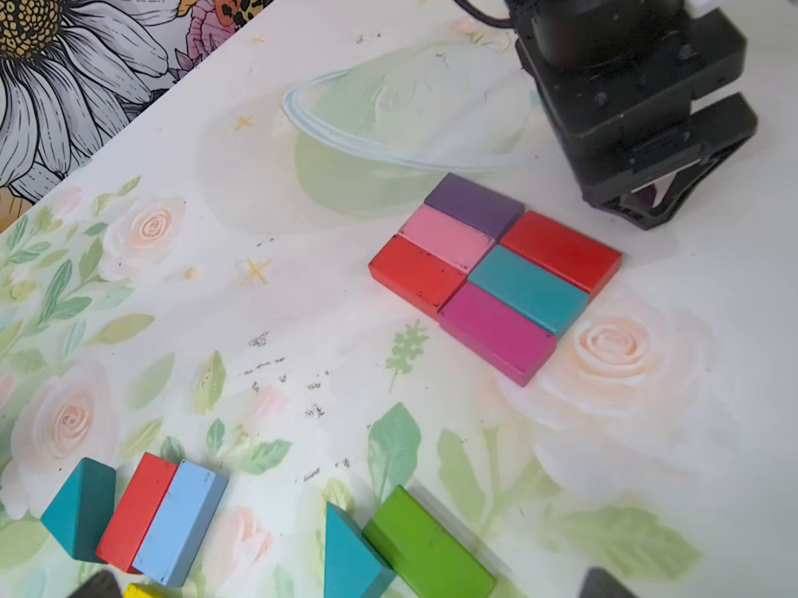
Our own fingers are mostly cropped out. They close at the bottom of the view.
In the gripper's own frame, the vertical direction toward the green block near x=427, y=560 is down.
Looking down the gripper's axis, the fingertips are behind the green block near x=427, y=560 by 0.08 m.
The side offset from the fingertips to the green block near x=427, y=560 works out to 0.04 m right.
